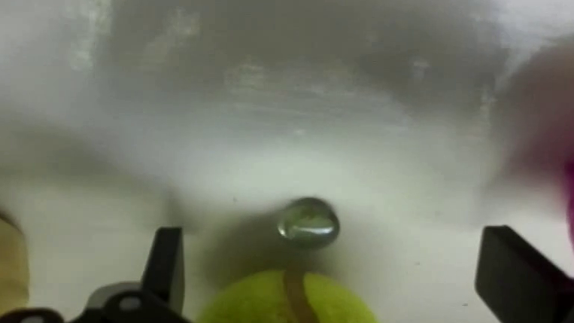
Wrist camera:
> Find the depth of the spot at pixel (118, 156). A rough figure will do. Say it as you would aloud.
Fifteen centimetres.
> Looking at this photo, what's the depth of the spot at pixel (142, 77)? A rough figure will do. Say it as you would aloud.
Fourteen centimetres.
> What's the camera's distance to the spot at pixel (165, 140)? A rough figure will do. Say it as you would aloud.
Fifteen centimetres.
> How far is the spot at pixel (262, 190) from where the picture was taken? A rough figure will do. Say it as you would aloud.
Sixteen centimetres.
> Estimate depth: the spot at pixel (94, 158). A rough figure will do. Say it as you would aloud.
Fifteen centimetres.
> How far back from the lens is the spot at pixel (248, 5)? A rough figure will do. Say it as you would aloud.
Thirteen centimetres.
